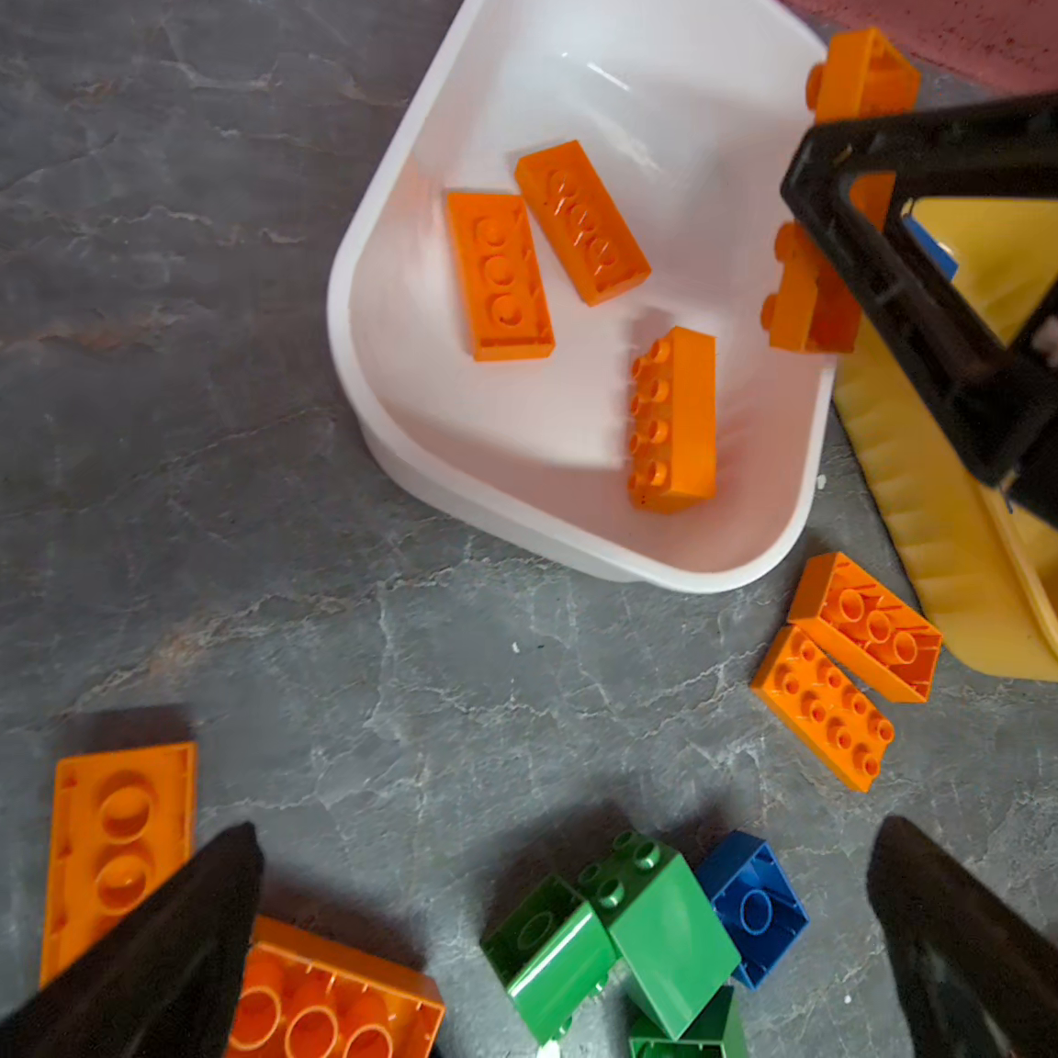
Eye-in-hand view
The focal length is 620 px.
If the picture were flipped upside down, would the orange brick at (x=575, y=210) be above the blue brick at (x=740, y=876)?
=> No.
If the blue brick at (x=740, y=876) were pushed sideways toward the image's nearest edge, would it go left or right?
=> Right.
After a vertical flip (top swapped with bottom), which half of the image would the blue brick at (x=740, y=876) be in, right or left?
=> Right.
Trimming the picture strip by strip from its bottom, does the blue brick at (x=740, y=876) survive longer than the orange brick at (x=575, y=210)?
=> No.
